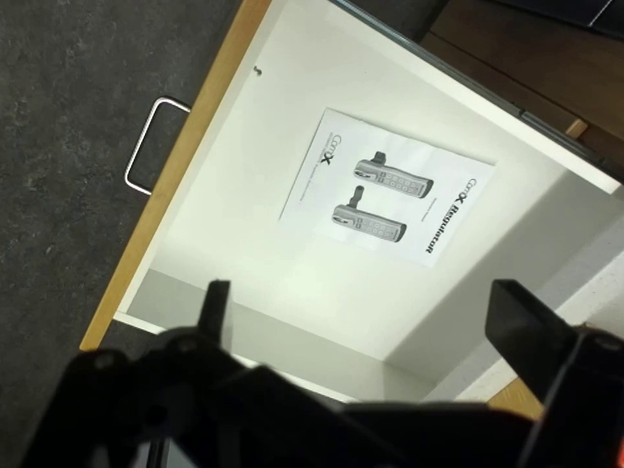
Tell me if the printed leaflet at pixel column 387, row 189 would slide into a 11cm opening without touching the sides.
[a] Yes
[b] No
b
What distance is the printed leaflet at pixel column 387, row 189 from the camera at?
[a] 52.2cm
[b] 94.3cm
a
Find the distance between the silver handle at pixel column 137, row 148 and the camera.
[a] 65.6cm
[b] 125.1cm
b
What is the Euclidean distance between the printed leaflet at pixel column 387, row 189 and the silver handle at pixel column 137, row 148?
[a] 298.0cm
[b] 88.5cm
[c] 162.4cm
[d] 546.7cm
b
